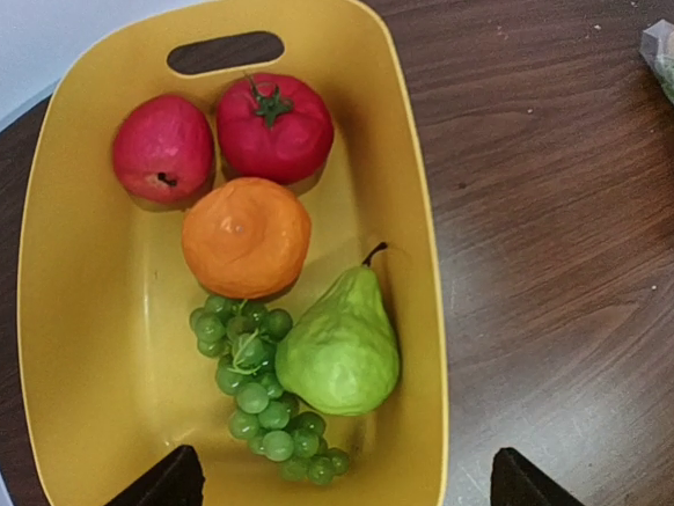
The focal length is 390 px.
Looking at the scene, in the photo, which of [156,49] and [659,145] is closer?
[156,49]

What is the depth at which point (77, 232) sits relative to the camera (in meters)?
0.210

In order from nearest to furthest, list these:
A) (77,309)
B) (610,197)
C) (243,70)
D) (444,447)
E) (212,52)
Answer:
(444,447)
(77,309)
(243,70)
(610,197)
(212,52)

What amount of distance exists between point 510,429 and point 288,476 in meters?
0.162

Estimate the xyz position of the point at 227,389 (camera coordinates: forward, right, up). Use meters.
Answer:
(0.209, -0.063, -0.078)

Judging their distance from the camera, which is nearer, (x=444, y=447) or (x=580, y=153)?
(x=444, y=447)

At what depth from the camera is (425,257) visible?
16.2 centimetres

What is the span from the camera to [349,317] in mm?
209

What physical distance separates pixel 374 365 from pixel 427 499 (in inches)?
2.98

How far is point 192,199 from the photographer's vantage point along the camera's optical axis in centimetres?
27.8

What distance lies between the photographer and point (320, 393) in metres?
0.194

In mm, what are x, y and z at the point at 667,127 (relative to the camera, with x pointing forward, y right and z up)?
(293, 346, 137)

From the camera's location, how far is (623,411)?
0.794ft

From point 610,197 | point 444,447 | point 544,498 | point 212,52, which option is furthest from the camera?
point 212,52

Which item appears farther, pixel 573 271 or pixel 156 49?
pixel 573 271

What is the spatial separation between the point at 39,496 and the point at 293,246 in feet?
1.133

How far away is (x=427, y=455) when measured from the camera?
15.4 centimetres

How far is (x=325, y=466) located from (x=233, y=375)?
0.266 ft

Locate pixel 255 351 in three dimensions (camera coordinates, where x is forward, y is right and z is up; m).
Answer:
(0.216, -0.047, -0.056)

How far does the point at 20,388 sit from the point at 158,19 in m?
0.333

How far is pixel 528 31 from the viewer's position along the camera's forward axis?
1.041 ft

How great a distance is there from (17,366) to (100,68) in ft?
0.899

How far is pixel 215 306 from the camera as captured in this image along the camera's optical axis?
0.788 feet
